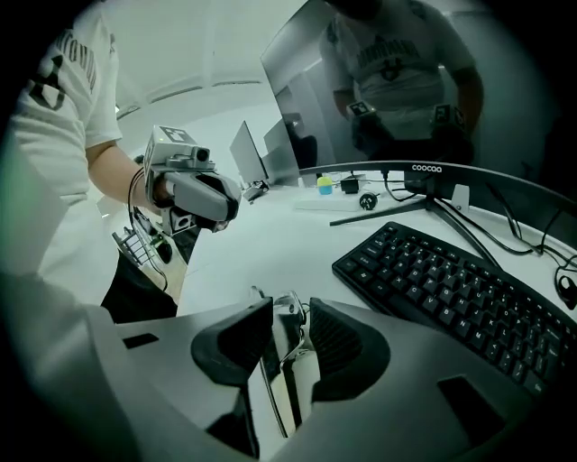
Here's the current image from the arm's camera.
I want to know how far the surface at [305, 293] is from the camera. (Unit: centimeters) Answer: 16.8 cm
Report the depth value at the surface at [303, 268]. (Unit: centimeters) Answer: 20.9 cm
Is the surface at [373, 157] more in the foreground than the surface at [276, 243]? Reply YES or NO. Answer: YES
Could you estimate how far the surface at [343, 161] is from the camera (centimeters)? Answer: 25.0 cm
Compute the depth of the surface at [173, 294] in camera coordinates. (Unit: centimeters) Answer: 156.8 cm
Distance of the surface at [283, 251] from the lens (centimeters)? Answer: 26.5 cm
